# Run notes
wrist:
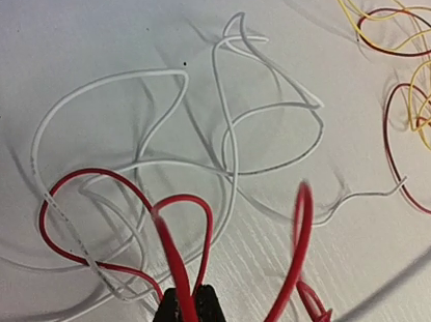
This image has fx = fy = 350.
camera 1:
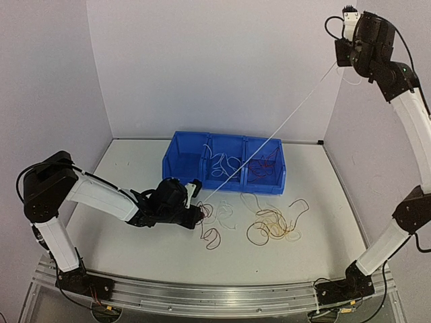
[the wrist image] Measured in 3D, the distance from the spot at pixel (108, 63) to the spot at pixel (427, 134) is 21.4 centimetres.
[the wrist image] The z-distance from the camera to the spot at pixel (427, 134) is 22.1 centimetres.
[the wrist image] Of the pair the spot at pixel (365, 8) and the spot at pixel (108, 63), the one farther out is the spot at pixel (365, 8).
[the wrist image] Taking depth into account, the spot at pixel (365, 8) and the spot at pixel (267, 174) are 15.7 centimetres apart.
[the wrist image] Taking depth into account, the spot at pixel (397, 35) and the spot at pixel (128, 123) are 21.4 centimetres apart.
